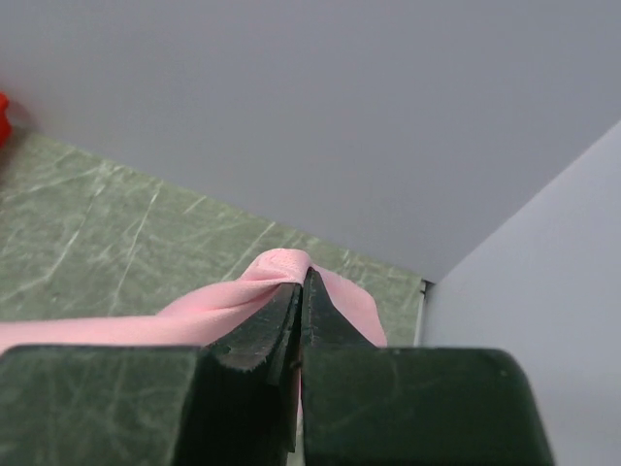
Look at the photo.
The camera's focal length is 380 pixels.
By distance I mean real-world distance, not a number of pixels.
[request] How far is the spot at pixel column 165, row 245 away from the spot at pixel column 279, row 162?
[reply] Somewhere around 26.1 centimetres.
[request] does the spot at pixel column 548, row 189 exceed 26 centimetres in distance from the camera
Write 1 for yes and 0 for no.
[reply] 1
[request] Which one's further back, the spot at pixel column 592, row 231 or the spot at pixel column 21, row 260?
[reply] The spot at pixel column 21, row 260 is the more distant one.
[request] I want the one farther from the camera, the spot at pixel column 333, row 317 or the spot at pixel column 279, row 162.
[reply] The spot at pixel column 279, row 162 lies farther out.
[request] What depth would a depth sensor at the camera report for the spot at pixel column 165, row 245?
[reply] 69.8 centimetres.
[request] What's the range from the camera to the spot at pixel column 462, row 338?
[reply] I'd say 61.3 centimetres.
